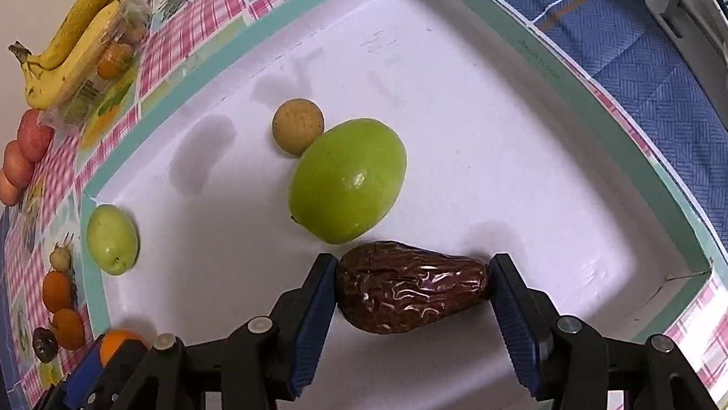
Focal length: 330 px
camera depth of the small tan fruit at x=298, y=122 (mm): 144
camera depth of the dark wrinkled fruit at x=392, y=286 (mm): 101
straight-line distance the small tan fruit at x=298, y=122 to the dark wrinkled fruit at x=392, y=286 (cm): 9
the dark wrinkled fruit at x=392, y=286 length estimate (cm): 5
